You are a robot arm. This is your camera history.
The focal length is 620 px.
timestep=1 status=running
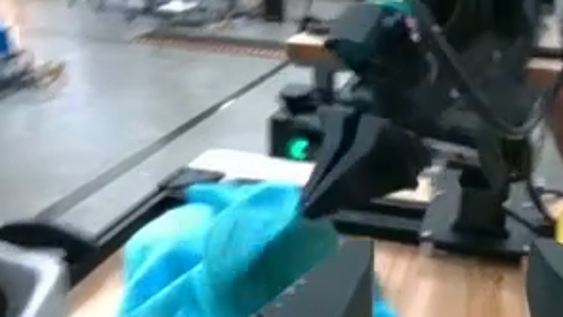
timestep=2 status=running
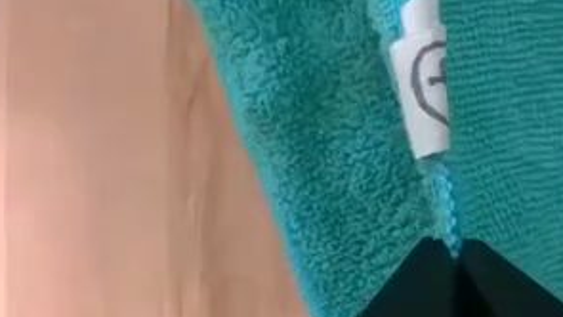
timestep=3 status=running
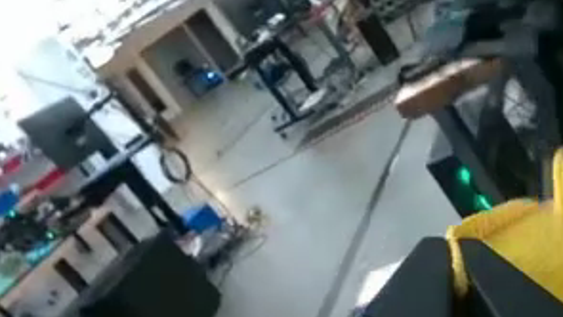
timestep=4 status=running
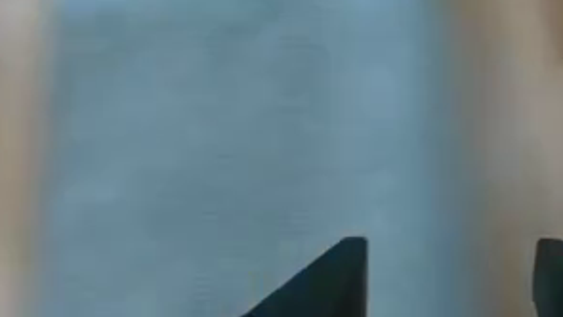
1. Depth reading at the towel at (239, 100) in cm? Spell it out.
Twenty-two centimetres.
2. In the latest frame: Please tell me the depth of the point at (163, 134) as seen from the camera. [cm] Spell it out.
Twenty-three centimetres.
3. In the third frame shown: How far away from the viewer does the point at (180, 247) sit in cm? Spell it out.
Three hundred ninety-six centimetres.
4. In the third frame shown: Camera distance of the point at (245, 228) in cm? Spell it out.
Four hundred eighty centimetres.
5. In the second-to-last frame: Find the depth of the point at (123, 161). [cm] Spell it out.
Four hundred sixty-three centimetres.
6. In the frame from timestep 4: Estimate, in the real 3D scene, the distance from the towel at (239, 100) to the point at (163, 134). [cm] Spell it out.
Three centimetres.
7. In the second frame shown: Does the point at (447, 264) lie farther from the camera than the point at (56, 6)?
No.
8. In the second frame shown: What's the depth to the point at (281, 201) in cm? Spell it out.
Fifteen centimetres.
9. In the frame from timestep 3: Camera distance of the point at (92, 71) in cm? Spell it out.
Five hundred fifty-six centimetres.
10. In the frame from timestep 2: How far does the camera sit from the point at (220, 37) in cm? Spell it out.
Fifteen centimetres.
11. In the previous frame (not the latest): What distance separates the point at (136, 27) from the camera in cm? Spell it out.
Five hundred eighty-one centimetres.
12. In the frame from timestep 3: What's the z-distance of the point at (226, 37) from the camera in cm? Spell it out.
Five hundred eighty-eight centimetres.
